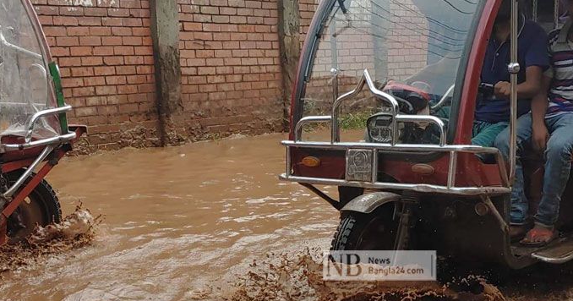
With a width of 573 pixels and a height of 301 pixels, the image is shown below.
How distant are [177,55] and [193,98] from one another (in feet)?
2.26

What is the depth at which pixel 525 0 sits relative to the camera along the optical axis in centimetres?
451

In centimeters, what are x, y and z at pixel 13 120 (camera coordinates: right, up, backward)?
(-186, 20, -467)

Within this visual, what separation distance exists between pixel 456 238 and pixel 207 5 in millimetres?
6763

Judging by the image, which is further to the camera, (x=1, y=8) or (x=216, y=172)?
(x=216, y=172)

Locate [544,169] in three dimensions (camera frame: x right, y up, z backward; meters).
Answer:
(1.44, -0.11, -3.86)

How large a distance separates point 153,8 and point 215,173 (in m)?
2.67

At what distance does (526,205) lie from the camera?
3.95 meters

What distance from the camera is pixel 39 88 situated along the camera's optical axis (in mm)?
4886

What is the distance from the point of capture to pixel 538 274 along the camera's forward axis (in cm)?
434

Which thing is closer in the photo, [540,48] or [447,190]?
[447,190]

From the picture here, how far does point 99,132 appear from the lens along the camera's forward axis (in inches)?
339

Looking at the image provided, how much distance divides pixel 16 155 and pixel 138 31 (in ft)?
15.2

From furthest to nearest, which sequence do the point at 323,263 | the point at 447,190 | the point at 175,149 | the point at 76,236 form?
the point at 175,149 > the point at 76,236 > the point at 323,263 > the point at 447,190

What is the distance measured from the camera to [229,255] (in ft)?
16.0

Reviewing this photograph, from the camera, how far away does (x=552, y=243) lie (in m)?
3.95

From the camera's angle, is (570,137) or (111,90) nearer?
(570,137)

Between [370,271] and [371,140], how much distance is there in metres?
0.70

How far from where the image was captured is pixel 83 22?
8350mm

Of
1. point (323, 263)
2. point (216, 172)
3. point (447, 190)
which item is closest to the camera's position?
point (447, 190)

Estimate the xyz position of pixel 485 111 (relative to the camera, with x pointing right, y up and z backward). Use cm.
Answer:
(115, 23, -400)

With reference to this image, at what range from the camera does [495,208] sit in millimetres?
3529

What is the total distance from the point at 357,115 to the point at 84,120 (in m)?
5.42
